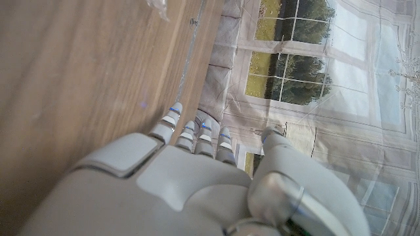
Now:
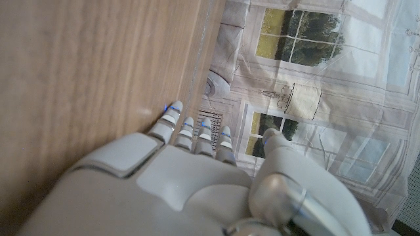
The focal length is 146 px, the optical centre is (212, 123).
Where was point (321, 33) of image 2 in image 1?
[308, 74]
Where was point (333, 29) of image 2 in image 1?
[319, 70]
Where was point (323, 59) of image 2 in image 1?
[313, 99]
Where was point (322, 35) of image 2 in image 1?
[309, 75]
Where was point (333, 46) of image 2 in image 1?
[321, 85]
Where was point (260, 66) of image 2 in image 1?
[250, 105]
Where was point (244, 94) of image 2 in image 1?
[235, 133]
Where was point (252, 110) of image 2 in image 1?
[244, 150]
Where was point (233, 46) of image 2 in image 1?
[222, 86]
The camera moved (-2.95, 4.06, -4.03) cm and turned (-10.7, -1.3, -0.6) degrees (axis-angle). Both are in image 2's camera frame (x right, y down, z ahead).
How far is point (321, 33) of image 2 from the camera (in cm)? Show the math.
Same point in image 1: (308, 74)
Lens distortion: small, but non-square pixels can throw off triangulation
Depth ≈ 49.6 cm
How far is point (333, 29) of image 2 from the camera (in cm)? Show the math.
Same point in image 1: (319, 70)
Lens distortion: small, but non-square pixels can throw off triangulation
Depth ≈ 48.7 cm
